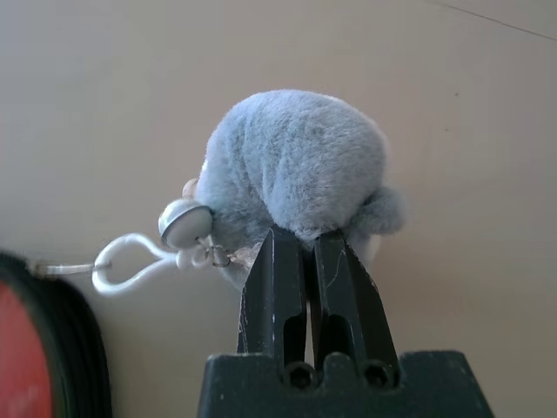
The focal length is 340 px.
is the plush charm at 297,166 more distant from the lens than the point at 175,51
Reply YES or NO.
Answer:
NO
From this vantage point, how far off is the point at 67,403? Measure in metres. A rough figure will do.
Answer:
0.12 m
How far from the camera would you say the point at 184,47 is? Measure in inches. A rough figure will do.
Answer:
9 in
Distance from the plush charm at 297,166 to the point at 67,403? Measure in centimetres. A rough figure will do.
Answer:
12 cm
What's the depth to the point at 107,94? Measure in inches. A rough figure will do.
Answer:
8 in
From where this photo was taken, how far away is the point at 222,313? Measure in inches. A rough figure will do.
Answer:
6 in
